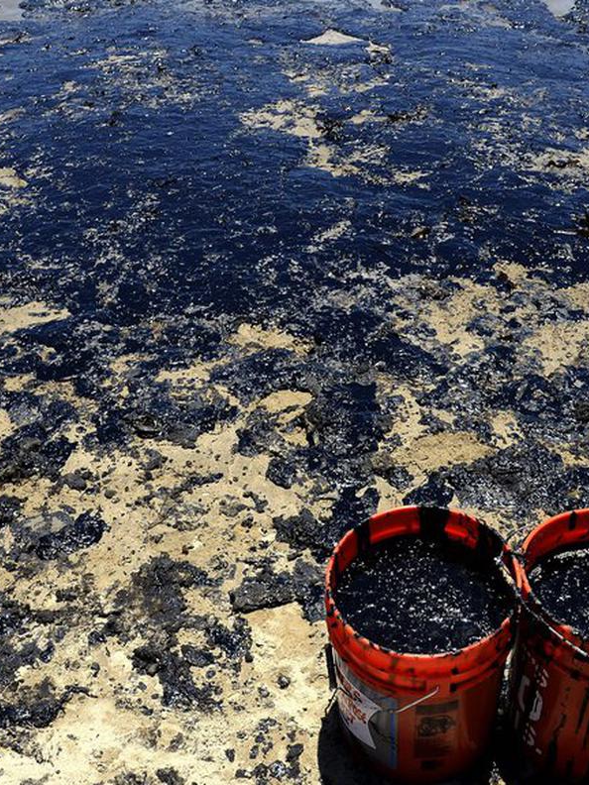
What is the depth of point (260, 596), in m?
4.383
